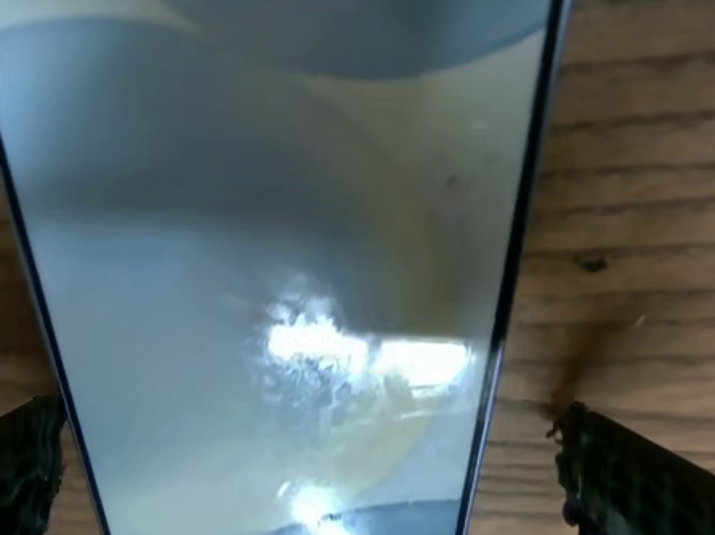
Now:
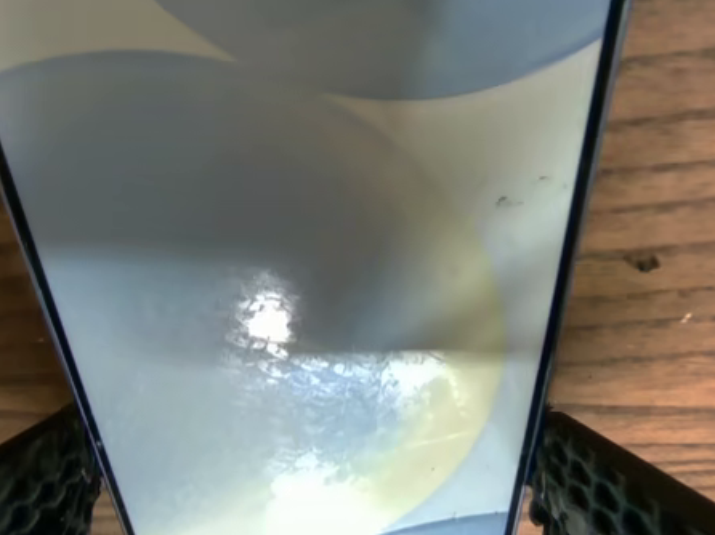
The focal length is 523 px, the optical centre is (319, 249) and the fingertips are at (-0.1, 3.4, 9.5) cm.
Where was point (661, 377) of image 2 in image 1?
[615, 379]
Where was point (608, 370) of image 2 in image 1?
[563, 370]
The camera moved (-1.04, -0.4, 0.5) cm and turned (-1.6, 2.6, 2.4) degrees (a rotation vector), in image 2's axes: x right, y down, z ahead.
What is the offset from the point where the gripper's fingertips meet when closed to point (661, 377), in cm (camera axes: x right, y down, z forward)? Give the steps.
Match in image 1: (615, 379)
Lens distortion: small
With the camera's turn undone = (615, 379) rotated by (1.6, -2.6, -2.4) degrees = (587, 349)
Disparity in x = 587 - 661 = -74 px
Pixels from centre = 587 - 319 = 268 px
Depth = (focal length × move right - pixels from centre × move ahead) / disparity = (523 × (-1.04) - 268 × 0.5) / (-74) = (-543.92 - 134) / (-74) = -677.92 / (-74) = 9.2 cm
Right of the camera = (x - centre x) × depth / focal length = (661 - 319) × 9.2 / 523 = 6.0 cm
Down from the camera = (y - centre y) × depth / focal length = (377 - 249) × 9.2 / 523 = 2.3 cm
From the fingertips = (right, down, depth) - fingertips = (6.0, 2.3, 9.2) - (-0.1, 3.4, 9.5) = (6.1, -1.1, -0.3) cm
Between the fingers? no
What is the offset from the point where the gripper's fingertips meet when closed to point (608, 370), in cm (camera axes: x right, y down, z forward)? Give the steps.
Match in image 1: (563, 370)
Lens distortion: small
With the camera's turn undone = (563, 370) rotated by (1.6, -2.6, -2.4) degrees = (538, 343)
Disparity in x = 538 - 608 = -70 px
Pixels from centre = 538 - 319 = 219 px
Depth = (focal length × move right - pixels from centre × move ahead) / disparity = (523 × (-1.04) - 219 × 0.5) / (-70) = (-543.92 - 109.5) / (-70) = -653.42 / (-70) = 9.3 cm
Right of the camera = (x - centre x) × depth / focal length = (608 - 319) × 9.3 / 523 = 5.1 cm
Down from the camera = (y - centre y) × depth / focal length = (370 - 249) × 9.3 / 523 = 2.2 cm
From the fingertips = (right, down, depth) - fingertips = (5.1, 2.2, 9.3) - (-0.1, 3.4, 9.5) = (5.2, -1.2, -0.2) cm
Between the fingers? no
